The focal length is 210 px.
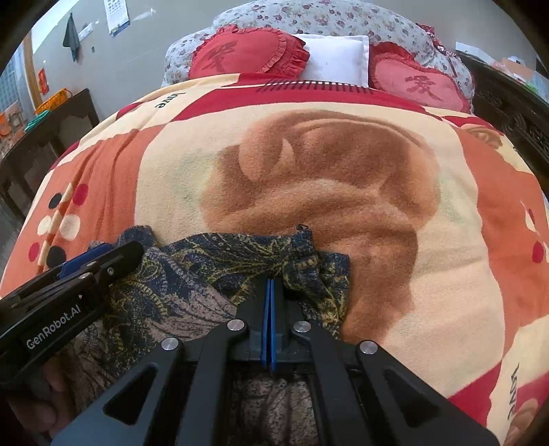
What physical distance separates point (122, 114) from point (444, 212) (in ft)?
1.698

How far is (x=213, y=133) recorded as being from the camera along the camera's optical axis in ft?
0.517

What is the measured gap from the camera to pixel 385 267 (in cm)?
10.6

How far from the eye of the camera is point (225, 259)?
0.381 ft

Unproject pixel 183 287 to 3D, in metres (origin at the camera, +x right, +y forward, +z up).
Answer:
(-0.050, 0.105, -0.031)

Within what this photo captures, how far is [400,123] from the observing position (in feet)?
0.459

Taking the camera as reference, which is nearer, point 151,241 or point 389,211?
point 389,211

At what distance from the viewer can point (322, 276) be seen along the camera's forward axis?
0.105 m

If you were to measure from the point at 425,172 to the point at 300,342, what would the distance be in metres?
0.130

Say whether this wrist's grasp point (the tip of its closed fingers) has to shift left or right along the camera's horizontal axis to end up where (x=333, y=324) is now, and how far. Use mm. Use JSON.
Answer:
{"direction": "right", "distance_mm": 27}

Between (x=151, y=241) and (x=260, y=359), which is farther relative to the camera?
(x=151, y=241)

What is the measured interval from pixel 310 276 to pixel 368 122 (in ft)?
0.399

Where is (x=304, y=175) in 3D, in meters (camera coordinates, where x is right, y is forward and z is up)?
(0.018, 0.128, 0.034)

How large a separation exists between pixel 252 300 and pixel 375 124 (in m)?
0.146

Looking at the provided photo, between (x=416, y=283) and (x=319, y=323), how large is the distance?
62mm

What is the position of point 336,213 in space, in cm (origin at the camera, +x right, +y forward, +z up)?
(3.6, 11.9, 0.9)

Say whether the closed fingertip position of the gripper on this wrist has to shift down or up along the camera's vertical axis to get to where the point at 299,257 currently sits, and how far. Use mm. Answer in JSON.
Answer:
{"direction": "up", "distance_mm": 23}

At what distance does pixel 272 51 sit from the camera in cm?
40.7

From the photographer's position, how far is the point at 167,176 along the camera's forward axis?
0.154m

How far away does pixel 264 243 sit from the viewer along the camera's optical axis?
11.3cm

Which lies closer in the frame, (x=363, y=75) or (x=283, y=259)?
(x=283, y=259)

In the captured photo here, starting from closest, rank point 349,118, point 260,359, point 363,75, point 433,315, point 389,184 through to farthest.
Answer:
point 260,359 → point 433,315 → point 389,184 → point 349,118 → point 363,75

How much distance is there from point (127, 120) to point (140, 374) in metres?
0.323

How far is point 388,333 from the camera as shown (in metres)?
0.091

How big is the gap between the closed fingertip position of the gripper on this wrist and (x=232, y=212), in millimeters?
56

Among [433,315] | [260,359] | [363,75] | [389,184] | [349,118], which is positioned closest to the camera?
[260,359]

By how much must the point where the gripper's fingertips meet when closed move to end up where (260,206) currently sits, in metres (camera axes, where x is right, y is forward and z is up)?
(-0.010, 0.003, 0.051)
